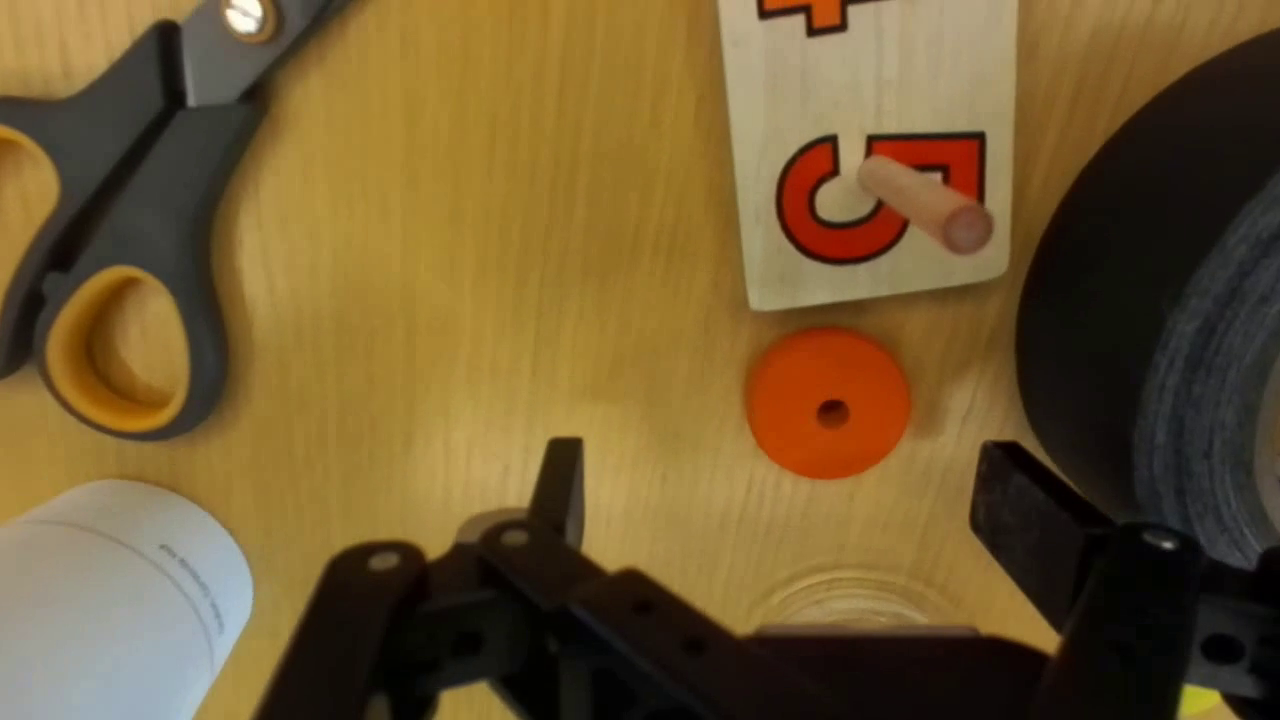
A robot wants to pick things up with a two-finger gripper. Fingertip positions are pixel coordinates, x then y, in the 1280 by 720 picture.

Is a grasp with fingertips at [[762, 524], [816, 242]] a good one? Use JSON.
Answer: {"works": true}

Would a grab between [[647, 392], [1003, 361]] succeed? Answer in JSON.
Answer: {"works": false, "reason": "blocked"}

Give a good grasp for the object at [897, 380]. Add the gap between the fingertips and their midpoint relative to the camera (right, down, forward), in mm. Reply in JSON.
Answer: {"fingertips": [[822, 507], [843, 274]], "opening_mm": 59, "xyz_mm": [44, 8, 170]}

